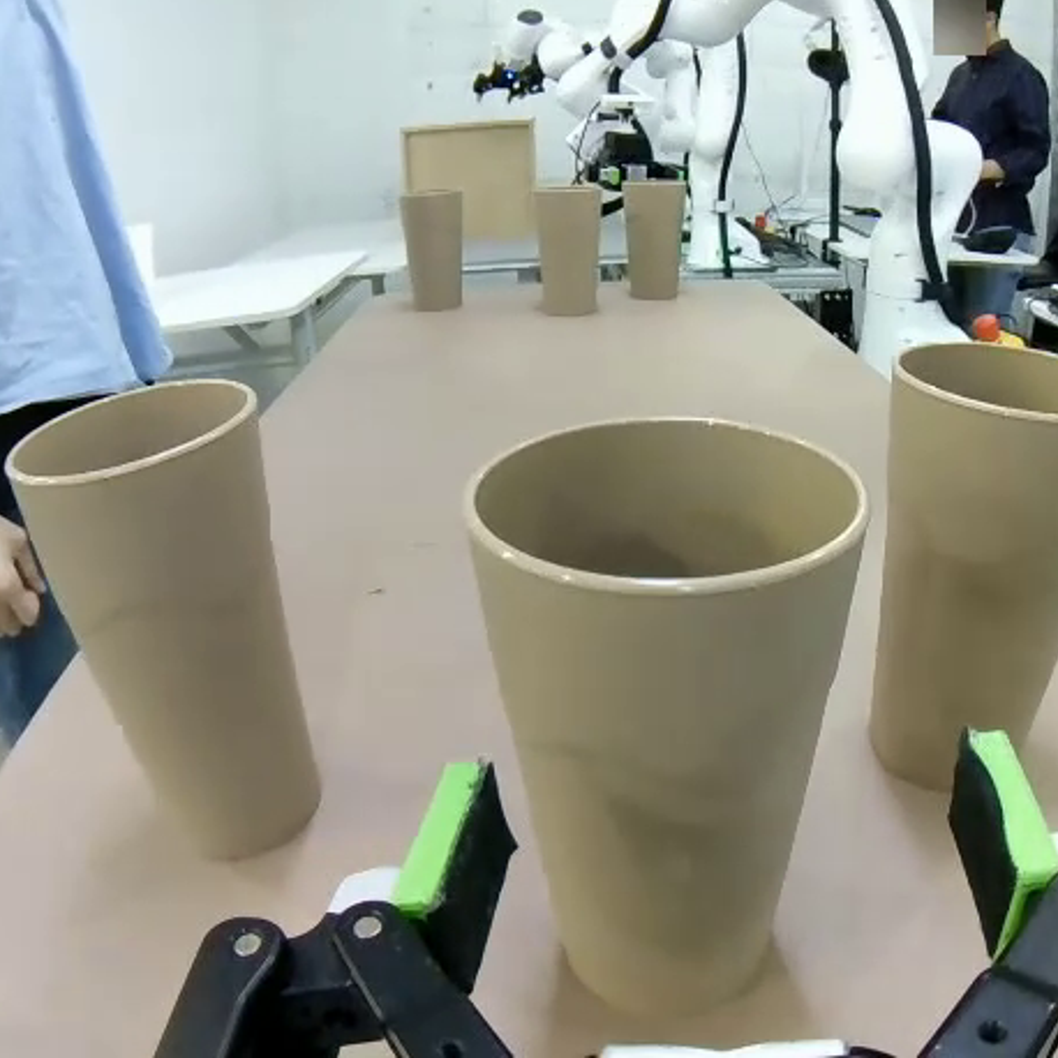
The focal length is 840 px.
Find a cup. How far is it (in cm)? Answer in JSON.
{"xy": [719, 601], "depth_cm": 14.4}
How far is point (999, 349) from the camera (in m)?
0.298
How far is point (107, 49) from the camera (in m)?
1.645
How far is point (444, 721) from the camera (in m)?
0.344
